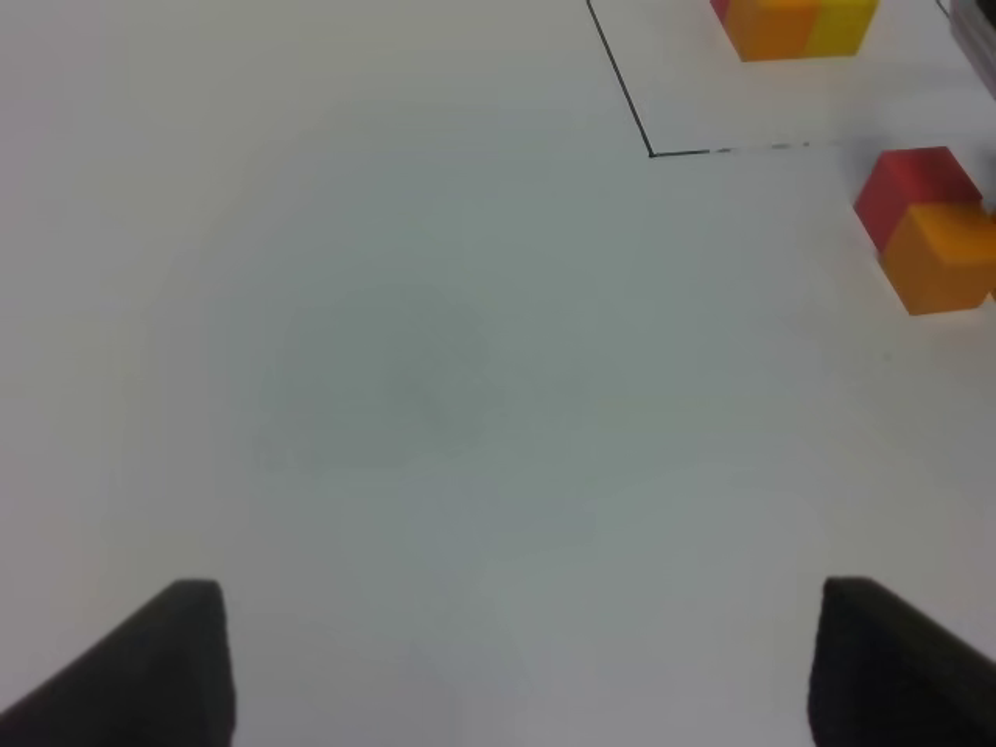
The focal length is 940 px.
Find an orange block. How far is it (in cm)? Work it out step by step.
Location: (939, 263)
Opposite edges: (939, 204), (939, 312)
Apparent size = 312 - 204 = 108 px
Actual size ~ 5.3 cm
Distance from the camera = focal length * actual size / apparent size = 940 * 5.3 / 108 = 46.1 cm
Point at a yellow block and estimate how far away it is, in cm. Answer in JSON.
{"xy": [845, 38], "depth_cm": 59.6}
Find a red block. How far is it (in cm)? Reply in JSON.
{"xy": [922, 175], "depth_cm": 48.5}
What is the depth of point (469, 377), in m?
0.441
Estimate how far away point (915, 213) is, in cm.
46.9
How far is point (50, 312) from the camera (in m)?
0.447
